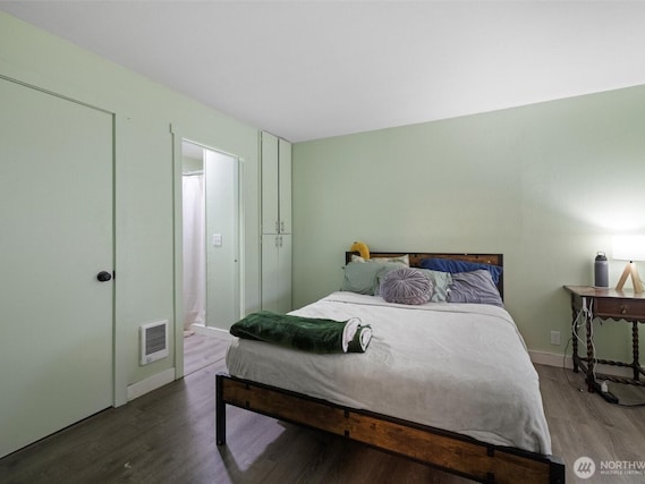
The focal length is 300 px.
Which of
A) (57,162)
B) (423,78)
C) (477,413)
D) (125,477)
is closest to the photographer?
(477,413)

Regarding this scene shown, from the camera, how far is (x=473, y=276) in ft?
9.30

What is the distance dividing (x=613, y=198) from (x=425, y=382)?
2.72 metres

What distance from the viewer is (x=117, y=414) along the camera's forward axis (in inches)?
81.8

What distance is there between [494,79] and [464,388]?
7.97ft

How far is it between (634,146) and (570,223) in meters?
0.78

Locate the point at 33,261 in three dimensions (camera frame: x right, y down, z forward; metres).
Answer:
(-1.74, 0.12, 1.77)

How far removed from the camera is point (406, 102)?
2894 mm

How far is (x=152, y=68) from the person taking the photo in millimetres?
2269

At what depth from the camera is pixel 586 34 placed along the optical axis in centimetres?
197

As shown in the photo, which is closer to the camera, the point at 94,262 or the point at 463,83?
the point at 94,262

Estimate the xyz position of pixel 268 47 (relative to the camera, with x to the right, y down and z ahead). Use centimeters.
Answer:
(-37, -132, 203)

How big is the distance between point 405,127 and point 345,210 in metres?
1.18

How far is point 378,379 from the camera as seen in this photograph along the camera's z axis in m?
1.41

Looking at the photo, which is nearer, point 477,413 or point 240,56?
point 477,413

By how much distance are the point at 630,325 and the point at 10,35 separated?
495 centimetres

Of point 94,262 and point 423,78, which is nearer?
point 94,262

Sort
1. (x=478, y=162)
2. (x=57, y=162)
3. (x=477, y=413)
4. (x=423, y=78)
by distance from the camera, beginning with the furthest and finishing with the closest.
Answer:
(x=478, y=162) → (x=423, y=78) → (x=57, y=162) → (x=477, y=413)

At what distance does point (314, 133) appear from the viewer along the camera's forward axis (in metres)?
3.75

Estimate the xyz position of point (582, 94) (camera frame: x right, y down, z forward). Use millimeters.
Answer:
(2343, -1333, 2786)

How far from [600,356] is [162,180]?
13.6ft

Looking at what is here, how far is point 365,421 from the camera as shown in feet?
4.58

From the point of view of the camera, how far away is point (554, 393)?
2.38 meters
